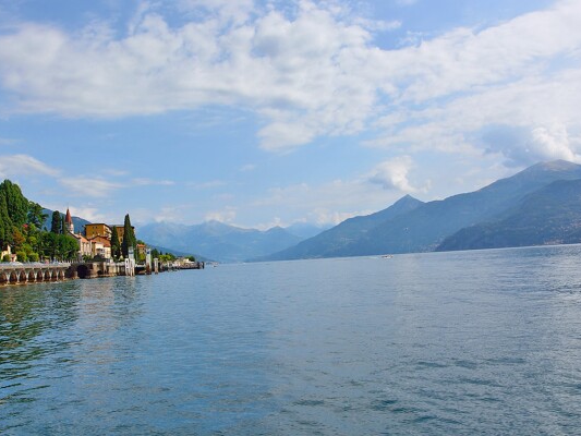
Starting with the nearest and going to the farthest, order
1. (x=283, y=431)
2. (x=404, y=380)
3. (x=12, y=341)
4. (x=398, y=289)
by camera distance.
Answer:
(x=283, y=431) → (x=404, y=380) → (x=12, y=341) → (x=398, y=289)

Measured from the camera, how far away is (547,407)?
16.8 meters

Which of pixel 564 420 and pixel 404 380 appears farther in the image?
pixel 404 380

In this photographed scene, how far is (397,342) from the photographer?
27972mm

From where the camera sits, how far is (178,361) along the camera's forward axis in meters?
25.2

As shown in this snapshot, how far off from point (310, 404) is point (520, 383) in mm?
8214

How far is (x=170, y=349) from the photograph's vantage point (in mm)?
28533

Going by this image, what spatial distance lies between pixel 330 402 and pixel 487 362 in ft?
29.1

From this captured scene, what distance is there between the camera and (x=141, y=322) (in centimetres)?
4120

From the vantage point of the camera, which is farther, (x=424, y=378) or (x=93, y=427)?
(x=424, y=378)

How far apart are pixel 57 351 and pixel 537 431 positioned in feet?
79.9

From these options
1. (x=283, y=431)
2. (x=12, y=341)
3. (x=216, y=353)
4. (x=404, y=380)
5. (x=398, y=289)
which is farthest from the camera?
(x=398, y=289)

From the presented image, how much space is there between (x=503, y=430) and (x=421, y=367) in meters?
7.22

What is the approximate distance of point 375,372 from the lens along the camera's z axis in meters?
21.7

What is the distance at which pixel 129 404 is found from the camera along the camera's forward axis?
18078mm

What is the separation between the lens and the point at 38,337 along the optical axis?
33549 mm

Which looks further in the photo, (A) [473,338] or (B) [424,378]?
(A) [473,338]

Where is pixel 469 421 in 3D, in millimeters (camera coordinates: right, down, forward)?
(5373, 6119, 15628)

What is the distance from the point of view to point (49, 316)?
45864mm

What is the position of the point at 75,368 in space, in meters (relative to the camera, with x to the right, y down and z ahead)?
(-10.12, 7.11, 23.76)

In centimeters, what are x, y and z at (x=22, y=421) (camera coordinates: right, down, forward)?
(-873, 662, 1636)

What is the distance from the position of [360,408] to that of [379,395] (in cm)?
164

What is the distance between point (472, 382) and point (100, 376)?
15505 millimetres
